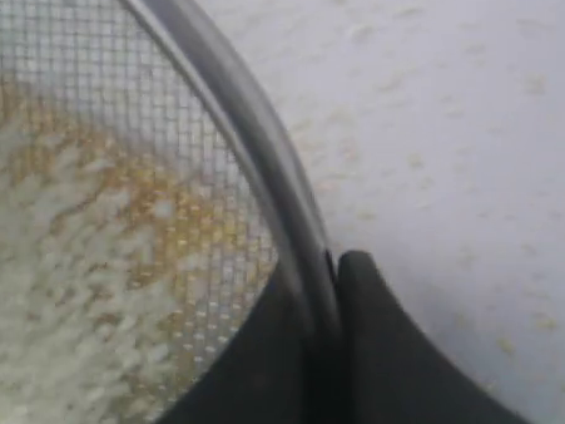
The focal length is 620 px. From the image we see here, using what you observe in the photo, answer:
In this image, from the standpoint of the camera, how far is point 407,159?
18.5 centimetres

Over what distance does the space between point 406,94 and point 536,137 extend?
4.1cm

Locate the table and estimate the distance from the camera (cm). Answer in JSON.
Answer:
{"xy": [516, 80], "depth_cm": 17.8}

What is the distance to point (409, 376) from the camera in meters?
0.08

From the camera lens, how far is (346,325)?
10.1cm

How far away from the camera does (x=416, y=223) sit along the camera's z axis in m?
0.19

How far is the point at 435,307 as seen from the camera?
0.621ft

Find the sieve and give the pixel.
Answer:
(231, 107)

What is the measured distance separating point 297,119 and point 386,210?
0.127ft

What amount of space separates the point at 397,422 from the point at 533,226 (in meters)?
0.13

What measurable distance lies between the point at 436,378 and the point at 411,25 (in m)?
0.12

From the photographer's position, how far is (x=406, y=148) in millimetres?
184

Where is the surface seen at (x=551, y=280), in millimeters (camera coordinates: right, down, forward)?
(81, 20, 185)

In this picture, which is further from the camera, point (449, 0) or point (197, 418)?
point (449, 0)

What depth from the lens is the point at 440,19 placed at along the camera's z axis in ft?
0.58

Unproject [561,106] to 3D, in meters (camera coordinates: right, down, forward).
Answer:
(0.082, -0.031, 0.178)

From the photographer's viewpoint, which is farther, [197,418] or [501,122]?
[501,122]

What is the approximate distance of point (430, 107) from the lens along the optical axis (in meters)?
0.18
